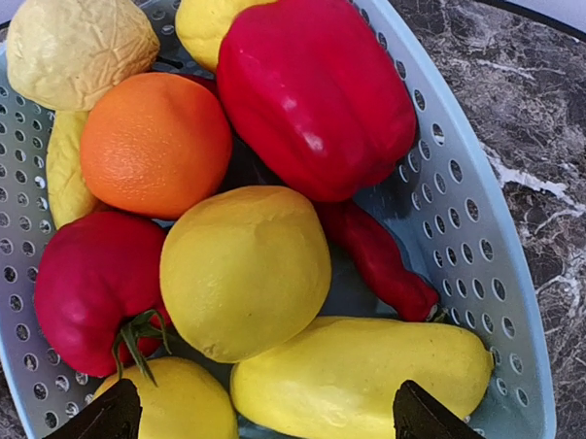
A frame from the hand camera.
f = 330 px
Query: is the gripper right of the yellow lemon seen at <202, 19>
Result: yes
Query: is the gripper right of the basket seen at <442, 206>
Result: no
Query: How far do I need to slide sideways to line up with the yellow fruit seen at <246, 261>?
Result: left by 0.7 centimeters
Query: After going 20 centimeters forward, am I still short of the yellow lemon seen at <202, 19>?
Result: no
Query: Homework: in the wrist camera image, how far above or below the gripper axis is the basket?
Result: up by 4.4 centimeters
Query: After a 10 centimeters push forward along its pointing axis, is the end effector still shy of the basket?
Result: no
